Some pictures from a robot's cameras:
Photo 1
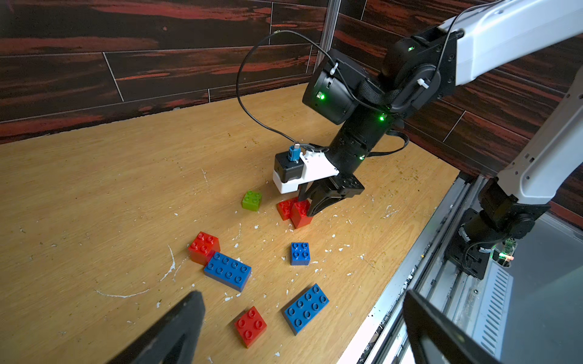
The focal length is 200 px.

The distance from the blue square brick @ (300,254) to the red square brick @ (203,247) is 6.0 in.
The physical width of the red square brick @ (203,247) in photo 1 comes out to 1.4 in.
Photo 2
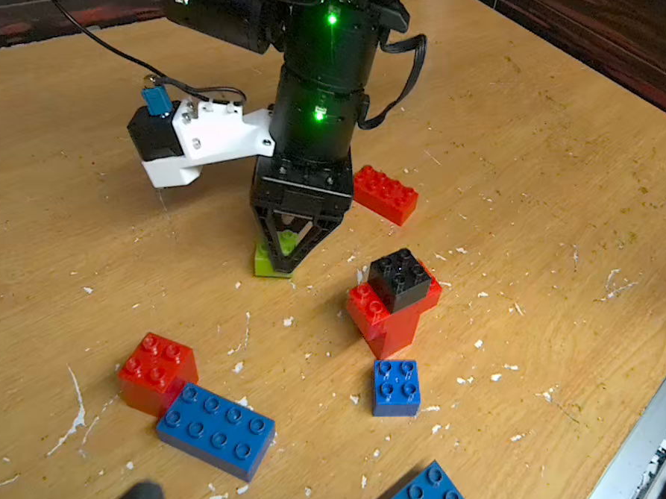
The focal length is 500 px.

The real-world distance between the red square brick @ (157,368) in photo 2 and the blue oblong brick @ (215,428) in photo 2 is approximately 1.9 in.
